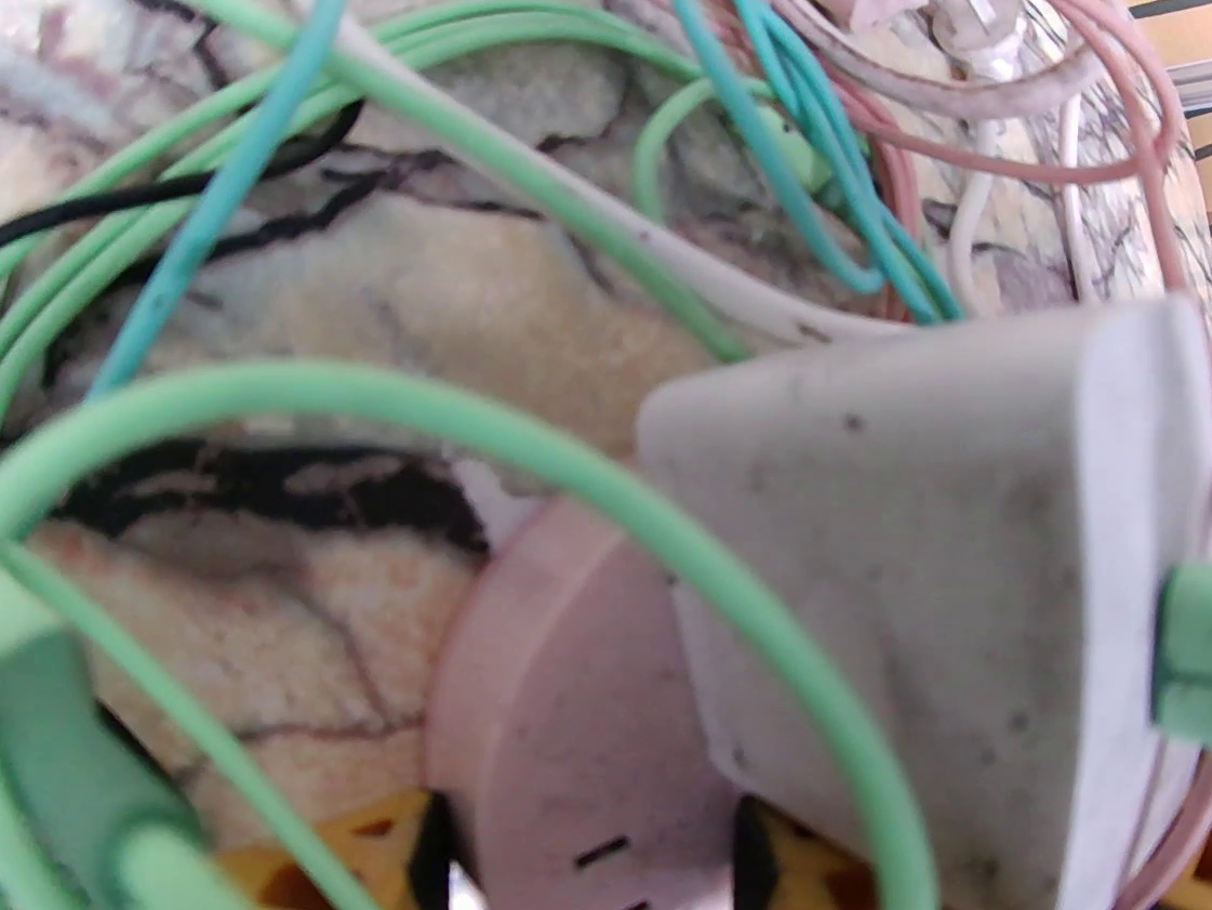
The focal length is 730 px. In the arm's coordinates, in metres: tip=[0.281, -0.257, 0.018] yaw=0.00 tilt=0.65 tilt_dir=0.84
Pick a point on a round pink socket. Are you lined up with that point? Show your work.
Round pink socket: pixel (572, 713)
Where the gripper would land if lowered straight down: (558, 802)
Offset right in the image ~ -0.002 m
Offset up in the image ~ 0.016 m
Image right, in the arm's axes = (cos(yaw), sin(yaw)) = (cos(0.00), sin(0.00)) = (1.000, 0.000)
Image up, in the arm's axes = (-sin(yaw), cos(yaw)) = (0.000, 1.000)
Move = offset right * image right + offset up * image up = -0.002 * (1.000, 0.000) + 0.016 * (0.000, 1.000) = (-0.002, 0.016) m
New position = tip + move = (0.281, -0.257) + (-0.002, 0.016) = (0.279, -0.241) m
Distance to move = sqrt((-0.002)**2 + 0.016**2) = 0.016 m
Lined up (within 0.02 m)? 0.016 < 0.02, so yes
